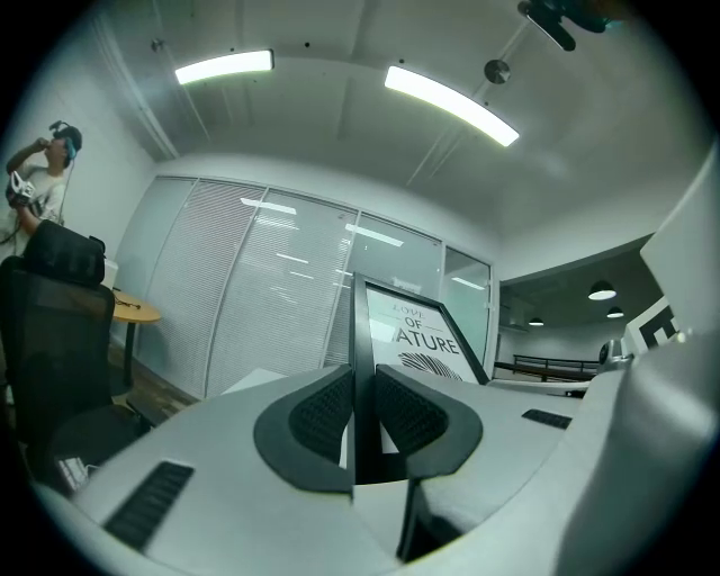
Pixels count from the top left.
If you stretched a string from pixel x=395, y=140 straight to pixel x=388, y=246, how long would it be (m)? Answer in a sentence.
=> The vector from pixel x=395, y=140 to pixel x=388, y=246 has a length of 1.66 m.
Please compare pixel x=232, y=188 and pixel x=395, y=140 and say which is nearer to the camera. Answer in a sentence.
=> Weighing pixel x=232, y=188 against pixel x=395, y=140 for camera distance, the nearer is pixel x=232, y=188.
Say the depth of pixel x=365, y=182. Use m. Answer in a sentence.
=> The camera sees pixel x=365, y=182 at a depth of 2.03 m.
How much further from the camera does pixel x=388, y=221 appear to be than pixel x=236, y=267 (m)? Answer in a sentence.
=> Along the depth axis, pixel x=388, y=221 lies beyond pixel x=236, y=267 by 0.44 m.
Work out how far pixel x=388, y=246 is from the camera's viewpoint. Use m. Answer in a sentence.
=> Relative to the camera, pixel x=388, y=246 sits at a depth of 1.93 m.
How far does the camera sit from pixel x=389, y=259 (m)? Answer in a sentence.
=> Pixel x=389, y=259 appears at a camera distance of 1.90 m.
